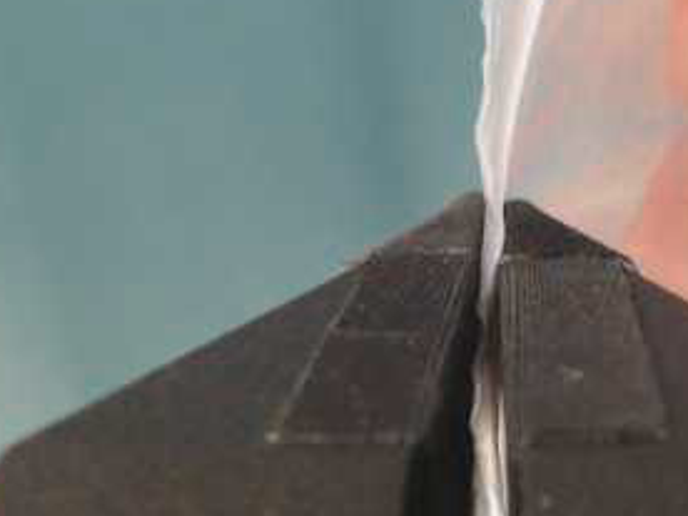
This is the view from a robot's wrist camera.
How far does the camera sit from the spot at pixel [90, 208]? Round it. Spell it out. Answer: sixteen inches
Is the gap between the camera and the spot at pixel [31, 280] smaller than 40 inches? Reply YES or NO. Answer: YES
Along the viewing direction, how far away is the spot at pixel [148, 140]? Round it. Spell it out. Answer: sixteen inches
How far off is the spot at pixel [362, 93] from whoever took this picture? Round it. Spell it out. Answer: fifteen inches
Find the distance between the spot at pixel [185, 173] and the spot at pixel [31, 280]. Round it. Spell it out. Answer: two inches
